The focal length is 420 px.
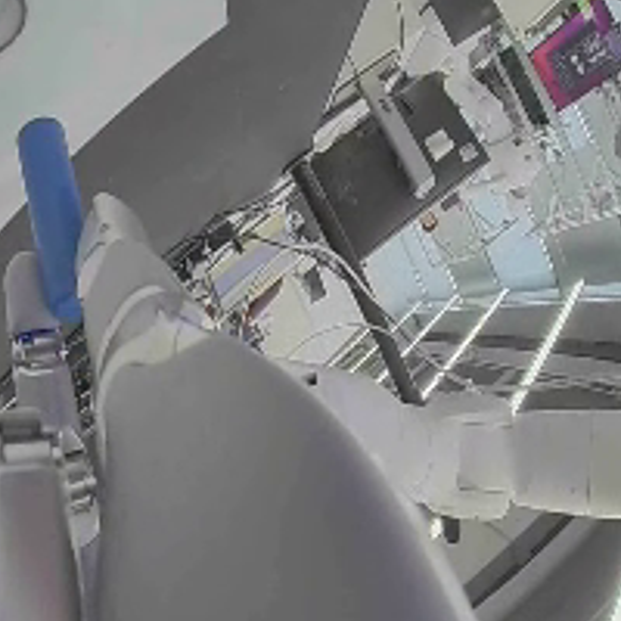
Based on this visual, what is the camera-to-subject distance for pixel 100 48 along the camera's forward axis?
15.0cm

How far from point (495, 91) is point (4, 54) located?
3.285m

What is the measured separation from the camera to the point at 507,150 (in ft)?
9.653

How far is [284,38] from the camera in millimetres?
272

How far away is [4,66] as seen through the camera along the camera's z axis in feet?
0.368

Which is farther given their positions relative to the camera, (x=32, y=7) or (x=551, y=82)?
(x=551, y=82)

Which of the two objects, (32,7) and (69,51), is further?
(69,51)

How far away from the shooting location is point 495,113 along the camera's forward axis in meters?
2.860

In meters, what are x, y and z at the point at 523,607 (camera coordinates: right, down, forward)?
(1.673, 1.649, 2.652)

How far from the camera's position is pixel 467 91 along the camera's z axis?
2838mm

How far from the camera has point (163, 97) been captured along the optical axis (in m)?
0.224

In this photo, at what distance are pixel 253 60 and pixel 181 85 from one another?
0.061m

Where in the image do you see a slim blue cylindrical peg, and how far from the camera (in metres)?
(51,209), 0.111 metres

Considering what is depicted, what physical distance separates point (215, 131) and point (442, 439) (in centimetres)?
31.7

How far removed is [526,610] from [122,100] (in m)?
3.477

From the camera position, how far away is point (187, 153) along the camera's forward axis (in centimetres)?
32.1

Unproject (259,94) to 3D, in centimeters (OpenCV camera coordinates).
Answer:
(-3.6, -13.8, 32.2)
